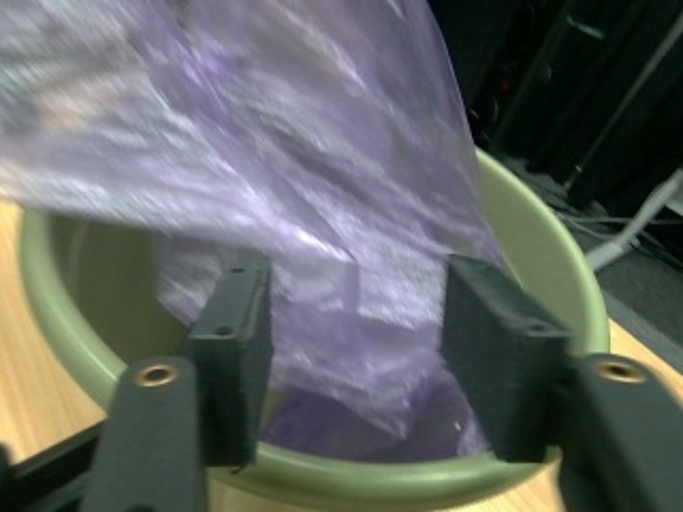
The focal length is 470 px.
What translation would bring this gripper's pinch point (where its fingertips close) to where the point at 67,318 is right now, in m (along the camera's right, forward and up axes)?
(-0.074, 0.003, -0.010)

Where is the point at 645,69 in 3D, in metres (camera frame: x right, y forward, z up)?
(1.156, 1.818, 0.712)

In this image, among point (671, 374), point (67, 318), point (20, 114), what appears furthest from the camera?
point (671, 374)

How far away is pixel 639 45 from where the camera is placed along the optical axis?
181.2 cm

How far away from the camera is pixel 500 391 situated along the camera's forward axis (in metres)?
0.077

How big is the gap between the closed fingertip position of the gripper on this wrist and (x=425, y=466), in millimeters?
50

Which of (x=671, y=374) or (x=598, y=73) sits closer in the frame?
(x=671, y=374)

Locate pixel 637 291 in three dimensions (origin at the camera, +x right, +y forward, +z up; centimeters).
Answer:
(107.5, 174.0, -12.8)

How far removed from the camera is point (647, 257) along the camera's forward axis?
193.4 cm

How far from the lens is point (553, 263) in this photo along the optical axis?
8.24 inches

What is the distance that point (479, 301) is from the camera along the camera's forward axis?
0.278ft

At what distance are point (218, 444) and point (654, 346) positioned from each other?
180.4cm

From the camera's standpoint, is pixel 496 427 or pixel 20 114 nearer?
pixel 496 427

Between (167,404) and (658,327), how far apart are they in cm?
191.2

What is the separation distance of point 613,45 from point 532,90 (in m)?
0.599

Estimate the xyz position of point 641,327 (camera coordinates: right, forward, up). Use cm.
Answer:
(99.7, 159.1, -23.8)

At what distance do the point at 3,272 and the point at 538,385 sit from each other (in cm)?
39.9

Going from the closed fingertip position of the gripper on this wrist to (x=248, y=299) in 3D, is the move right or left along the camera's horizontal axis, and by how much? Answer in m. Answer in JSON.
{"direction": "left", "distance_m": 0.019}

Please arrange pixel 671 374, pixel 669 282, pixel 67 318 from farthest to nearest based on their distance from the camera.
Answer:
1. pixel 669 282
2. pixel 671 374
3. pixel 67 318

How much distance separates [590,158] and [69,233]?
2225 mm

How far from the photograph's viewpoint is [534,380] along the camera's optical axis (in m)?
0.073

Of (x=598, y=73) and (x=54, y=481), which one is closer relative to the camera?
(x=54, y=481)

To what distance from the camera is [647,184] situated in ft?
6.259

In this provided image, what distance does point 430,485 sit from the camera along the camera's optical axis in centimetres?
11.4

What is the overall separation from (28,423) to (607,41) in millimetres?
2205

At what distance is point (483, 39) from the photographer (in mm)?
1504

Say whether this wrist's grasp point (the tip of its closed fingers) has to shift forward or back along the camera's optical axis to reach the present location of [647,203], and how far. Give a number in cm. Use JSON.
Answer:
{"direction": "forward", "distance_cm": 164.8}
